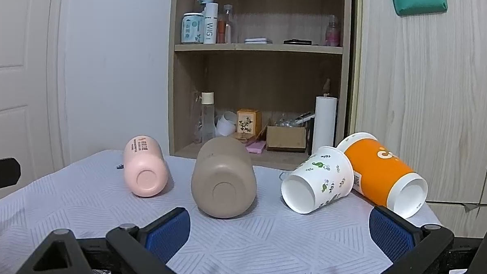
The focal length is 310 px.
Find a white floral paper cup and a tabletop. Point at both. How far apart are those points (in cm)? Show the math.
White floral paper cup: at (317, 181), depth ≈ 35.6 cm
Tabletop: at (79, 206), depth ≈ 32.5 cm
Difference across the image ≈ 30.5 cm
Depth difference = 35.6 − 32.5 = 3.1 cm
Total distance = √(difference across the image² + depth difference²) = √(30.5² + 3.1²) = 30.7 cm
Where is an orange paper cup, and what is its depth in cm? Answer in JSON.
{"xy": [385, 175], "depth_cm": 37.0}
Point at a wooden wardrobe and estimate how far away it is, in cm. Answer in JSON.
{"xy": [466, 83], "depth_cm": 63.5}
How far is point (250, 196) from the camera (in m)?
0.34
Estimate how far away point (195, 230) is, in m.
0.31
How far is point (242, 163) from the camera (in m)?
0.33
